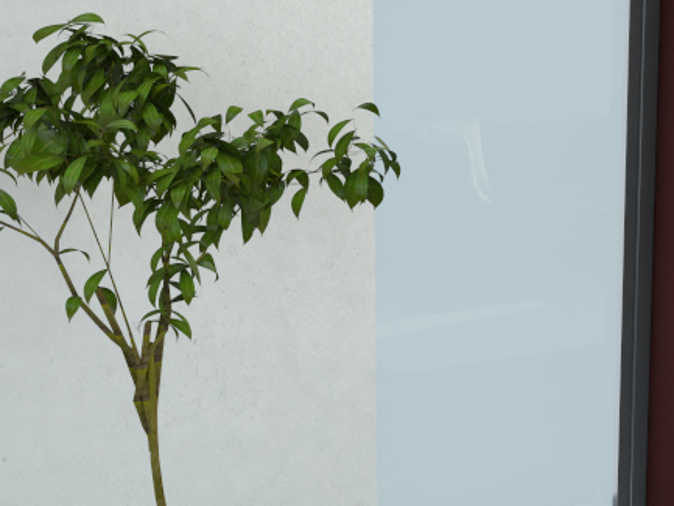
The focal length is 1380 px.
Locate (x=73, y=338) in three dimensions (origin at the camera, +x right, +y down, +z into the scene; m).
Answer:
(-0.54, 0.17, 2.93)

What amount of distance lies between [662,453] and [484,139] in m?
1.03

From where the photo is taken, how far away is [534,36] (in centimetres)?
342

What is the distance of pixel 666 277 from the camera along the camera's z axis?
3624mm

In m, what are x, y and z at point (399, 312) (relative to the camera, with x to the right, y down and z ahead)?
(0.16, 0.15, 3.44)

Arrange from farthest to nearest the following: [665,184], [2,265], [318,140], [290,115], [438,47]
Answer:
[665,184] → [438,47] → [318,140] → [2,265] → [290,115]

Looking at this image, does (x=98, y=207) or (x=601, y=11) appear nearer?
(x=98, y=207)

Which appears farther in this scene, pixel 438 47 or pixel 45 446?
pixel 438 47

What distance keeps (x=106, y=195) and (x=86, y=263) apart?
147 millimetres

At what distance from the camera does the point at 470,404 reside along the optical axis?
11.7ft

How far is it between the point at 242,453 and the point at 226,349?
247mm

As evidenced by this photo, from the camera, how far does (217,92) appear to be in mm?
2931

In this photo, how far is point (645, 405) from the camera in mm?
3769

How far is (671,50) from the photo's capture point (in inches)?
138

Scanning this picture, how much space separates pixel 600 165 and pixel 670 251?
298mm

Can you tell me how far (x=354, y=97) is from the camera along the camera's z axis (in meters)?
3.04

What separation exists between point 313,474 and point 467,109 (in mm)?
957

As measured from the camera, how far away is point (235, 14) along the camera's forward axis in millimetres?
2909

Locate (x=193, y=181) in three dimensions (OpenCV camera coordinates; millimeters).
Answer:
(-215, -109, 2123)

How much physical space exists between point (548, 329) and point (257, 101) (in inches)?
43.5

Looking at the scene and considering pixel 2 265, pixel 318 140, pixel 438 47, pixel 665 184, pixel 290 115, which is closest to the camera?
pixel 290 115

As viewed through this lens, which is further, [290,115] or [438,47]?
[438,47]

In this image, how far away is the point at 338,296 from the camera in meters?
3.13
